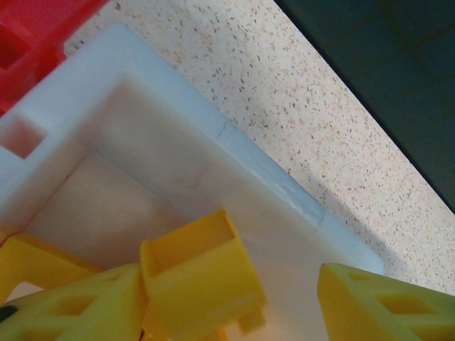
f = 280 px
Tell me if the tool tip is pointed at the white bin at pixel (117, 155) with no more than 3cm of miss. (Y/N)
N
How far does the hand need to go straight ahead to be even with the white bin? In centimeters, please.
2.6cm
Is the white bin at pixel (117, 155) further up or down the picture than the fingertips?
up
